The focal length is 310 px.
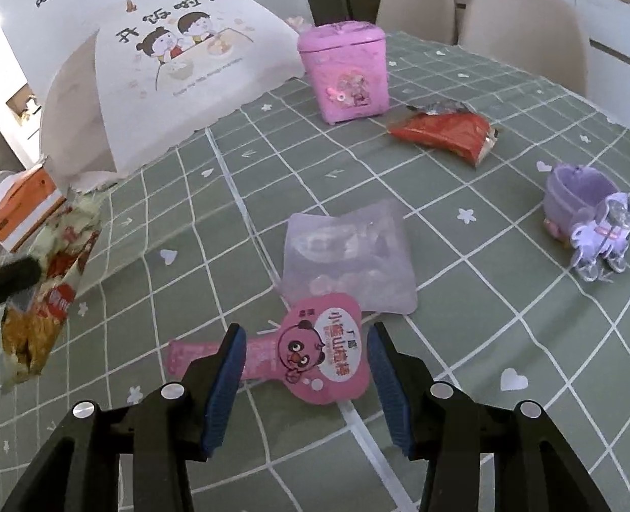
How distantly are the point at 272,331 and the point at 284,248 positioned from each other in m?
0.059

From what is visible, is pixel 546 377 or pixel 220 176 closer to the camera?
pixel 546 377

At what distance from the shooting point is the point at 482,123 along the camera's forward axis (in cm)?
21.1

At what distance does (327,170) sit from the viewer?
0.249 m

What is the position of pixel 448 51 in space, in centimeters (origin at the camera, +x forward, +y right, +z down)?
(39.8, 22.1, -33.3)

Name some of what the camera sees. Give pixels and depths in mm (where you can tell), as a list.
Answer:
- clear plastic bag (348, 258)
- pink fan-shaped wrapper (305, 354): 133 mm
- white domed food cover (184, 66): 360 mm
- red wrapper (447, 131): 216 mm
- pink lidded bin (346, 71): 245 mm

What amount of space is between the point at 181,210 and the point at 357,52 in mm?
211

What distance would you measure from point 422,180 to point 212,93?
32.8 centimetres

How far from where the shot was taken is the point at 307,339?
13.6cm

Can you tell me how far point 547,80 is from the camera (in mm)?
293

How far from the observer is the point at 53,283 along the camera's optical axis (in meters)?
0.140

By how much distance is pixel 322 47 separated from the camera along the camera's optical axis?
22.7 cm

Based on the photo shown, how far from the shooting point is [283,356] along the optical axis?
0.135 m

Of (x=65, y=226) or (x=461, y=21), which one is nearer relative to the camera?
(x=65, y=226)

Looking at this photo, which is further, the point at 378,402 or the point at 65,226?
the point at 65,226

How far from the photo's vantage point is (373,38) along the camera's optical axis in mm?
220

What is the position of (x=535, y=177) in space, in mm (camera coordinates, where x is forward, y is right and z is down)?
(194, 172, -61)

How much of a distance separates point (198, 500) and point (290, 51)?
0.541 meters
